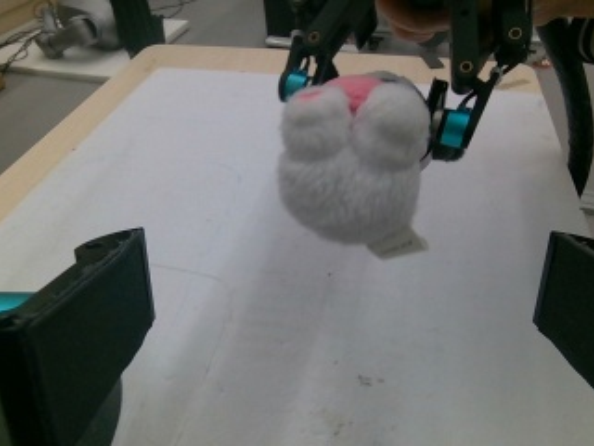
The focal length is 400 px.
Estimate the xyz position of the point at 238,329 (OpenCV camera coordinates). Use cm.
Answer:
(-4.1, 7.4, 28.1)

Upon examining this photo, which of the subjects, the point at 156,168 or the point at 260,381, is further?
the point at 156,168

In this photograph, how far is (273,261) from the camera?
321mm

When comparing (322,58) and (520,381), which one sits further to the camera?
(520,381)

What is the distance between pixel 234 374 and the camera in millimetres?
259

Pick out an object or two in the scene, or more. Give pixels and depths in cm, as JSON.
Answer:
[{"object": "toy", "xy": [353, 158], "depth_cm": 12.5}]

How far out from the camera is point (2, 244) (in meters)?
0.35

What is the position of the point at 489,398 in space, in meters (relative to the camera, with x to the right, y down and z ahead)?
(0.115, 0.105, 0.238)

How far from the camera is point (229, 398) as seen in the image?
249mm

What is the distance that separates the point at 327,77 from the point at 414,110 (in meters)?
0.08

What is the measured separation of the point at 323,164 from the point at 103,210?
309 mm

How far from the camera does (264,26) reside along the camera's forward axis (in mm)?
2379

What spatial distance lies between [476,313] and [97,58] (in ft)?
7.79

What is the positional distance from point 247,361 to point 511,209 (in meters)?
0.25

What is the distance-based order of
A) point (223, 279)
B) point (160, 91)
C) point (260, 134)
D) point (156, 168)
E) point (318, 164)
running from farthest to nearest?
point (160, 91), point (260, 134), point (156, 168), point (223, 279), point (318, 164)

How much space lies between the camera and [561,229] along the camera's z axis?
0.33 meters

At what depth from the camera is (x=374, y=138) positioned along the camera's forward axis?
0.12m

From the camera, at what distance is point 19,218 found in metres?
0.37
